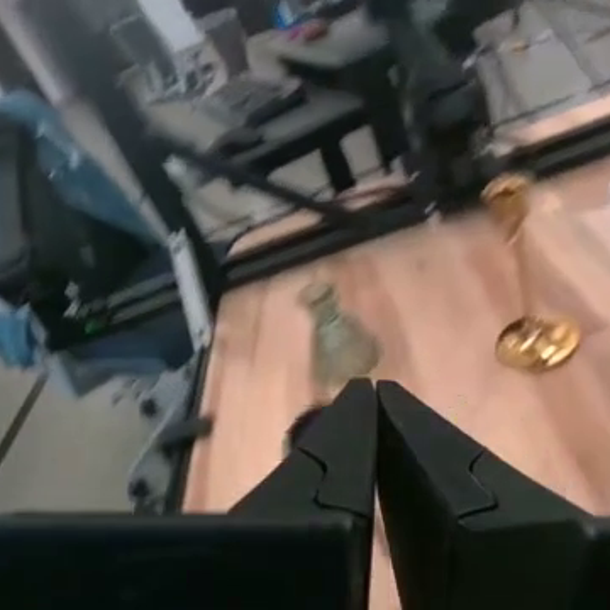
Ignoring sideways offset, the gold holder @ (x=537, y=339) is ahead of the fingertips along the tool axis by thirty-five centimetres.
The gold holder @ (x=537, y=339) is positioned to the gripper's right.
